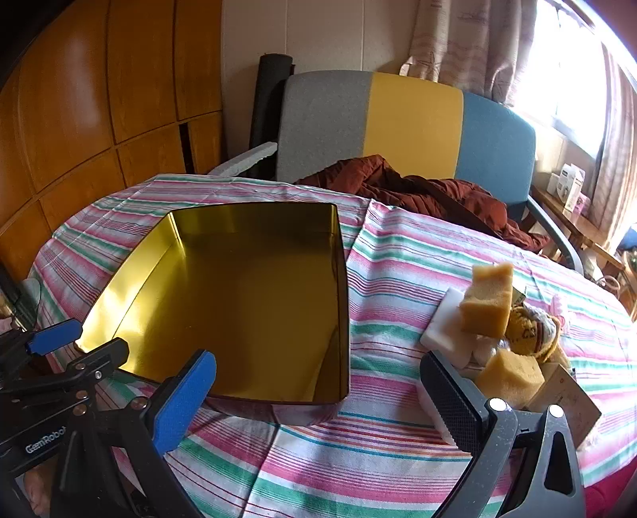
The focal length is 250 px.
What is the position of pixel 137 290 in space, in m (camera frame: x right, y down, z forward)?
(-0.243, 0.016, 0.267)

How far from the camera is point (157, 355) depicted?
209 mm

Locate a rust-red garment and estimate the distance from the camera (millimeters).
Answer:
(418, 191), 534 millimeters

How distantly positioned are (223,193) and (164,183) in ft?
0.934

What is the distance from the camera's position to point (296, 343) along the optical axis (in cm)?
23.1

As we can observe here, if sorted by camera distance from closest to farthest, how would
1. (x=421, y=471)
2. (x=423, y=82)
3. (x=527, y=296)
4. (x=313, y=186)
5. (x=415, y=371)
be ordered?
(x=421, y=471) < (x=415, y=371) < (x=527, y=296) < (x=313, y=186) < (x=423, y=82)

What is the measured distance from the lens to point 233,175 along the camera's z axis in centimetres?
72.4

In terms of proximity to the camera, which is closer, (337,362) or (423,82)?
(337,362)

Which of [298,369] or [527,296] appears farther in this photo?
[527,296]

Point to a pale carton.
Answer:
[569,399]

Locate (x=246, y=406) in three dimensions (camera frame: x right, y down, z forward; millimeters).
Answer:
(-49, 88, 148)

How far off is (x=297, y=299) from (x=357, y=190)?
15.66 inches

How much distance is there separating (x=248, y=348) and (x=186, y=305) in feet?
0.336

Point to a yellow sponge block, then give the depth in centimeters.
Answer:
(488, 301), 18.8 centimeters

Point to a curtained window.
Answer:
(565, 60)

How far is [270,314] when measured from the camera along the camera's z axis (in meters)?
0.256

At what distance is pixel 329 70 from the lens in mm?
751

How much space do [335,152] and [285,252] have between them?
74.5cm

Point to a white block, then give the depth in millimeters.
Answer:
[446, 331], 218 millimeters

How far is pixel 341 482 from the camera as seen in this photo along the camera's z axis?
13.5 centimetres

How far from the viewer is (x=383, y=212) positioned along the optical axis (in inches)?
17.72

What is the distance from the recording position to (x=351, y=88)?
2.445 feet

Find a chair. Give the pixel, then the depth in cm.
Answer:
(414,124), 73.7 cm
